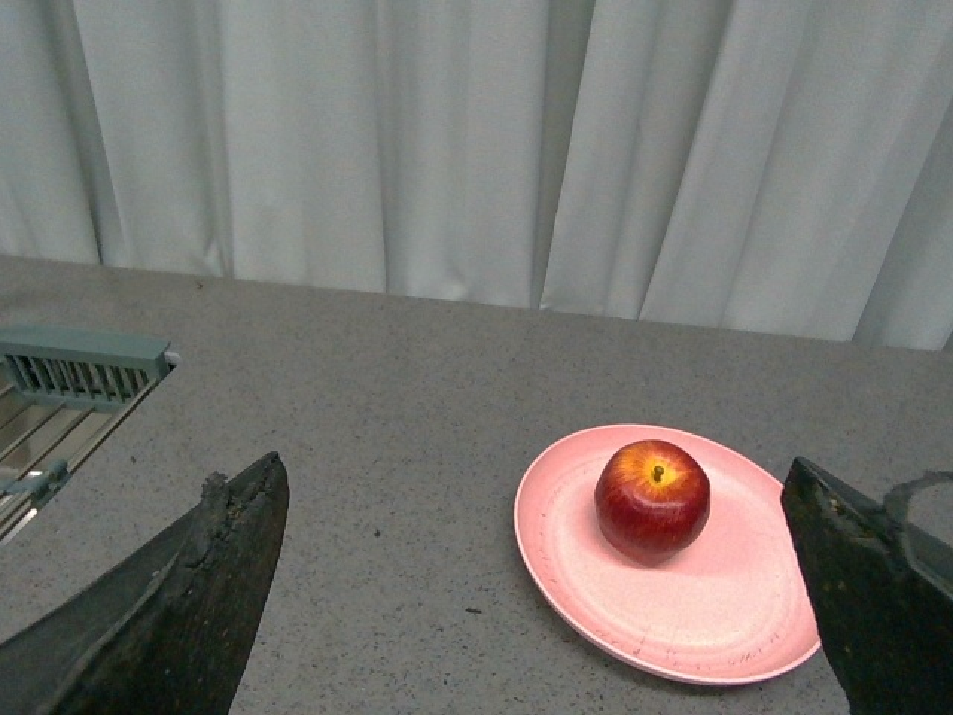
forward reach from the fingertips to the salmon-pink plate at (x=716, y=617): 18 cm.
the apple at (x=652, y=490) vertical displacement from end effector boresight, wrist camera: Down by 20 cm.
left-right and up-down from the tool axis to the salmon-pink plate at (x=716, y=617): Right by 15 cm, then down by 28 cm.
L/R of the apple at (x=652, y=490) w.r.t. gripper: Right.
forward distance from the jaw tips along the tool axis to the apple at (x=652, y=490): 22 cm.
